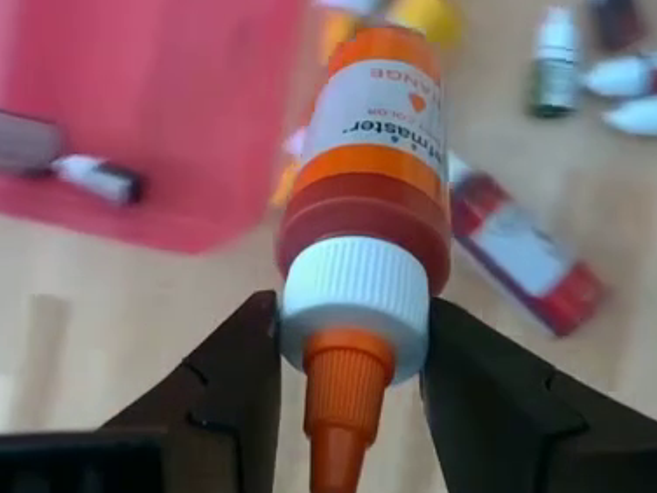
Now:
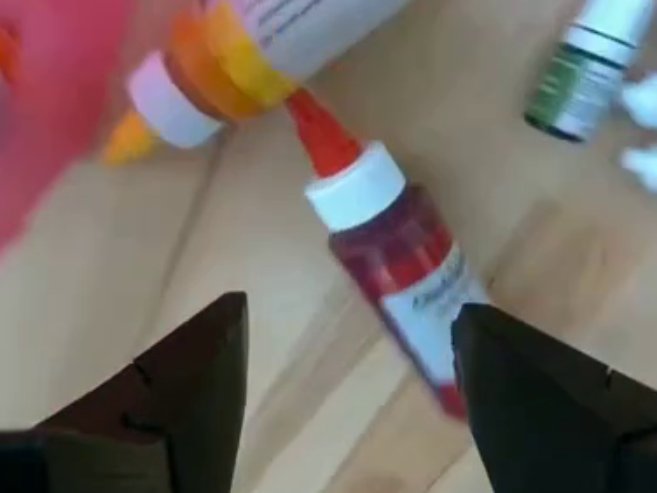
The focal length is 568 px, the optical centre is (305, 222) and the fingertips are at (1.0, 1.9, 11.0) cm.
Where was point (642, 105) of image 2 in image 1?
[598, 85]
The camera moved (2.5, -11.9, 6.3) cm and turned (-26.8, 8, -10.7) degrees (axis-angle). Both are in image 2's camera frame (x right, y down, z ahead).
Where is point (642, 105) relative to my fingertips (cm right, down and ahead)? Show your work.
In image 1: (598, 85)
Lens distortion: small
Corrected for the turn = (598, 85) rotated by (26.8, -8, 10.7) degrees = (607, -167)
Disparity in y = -167 - 105 = -272 px
Pixels from centre = -167 - 222 = -389 px
Depth = (focal length * move down - pixels from centre * move ahead) / disparity = (568 * (-11.9) - (-389) * 6.3) / (-272) = (-6759.2 - (-2450.7)) / (-272) = -4308.5 / (-272) = 15.8 cm
Right of the camera = (x - centre x) * depth / focal length = (642 - 305) * 15.8 / 568 = 9.4 cm
Down from the camera = (y - centre y) * depth / focal length = (105 - 222) * 15.8 / 568 = -3.3 cm
Offset = (right, down, depth) - fingertips = (9.4, -3.3, 15.8) - (1.0, 1.9, 11.0) = (8.4, -5.2, 4.8) cm
Between the fingers? no
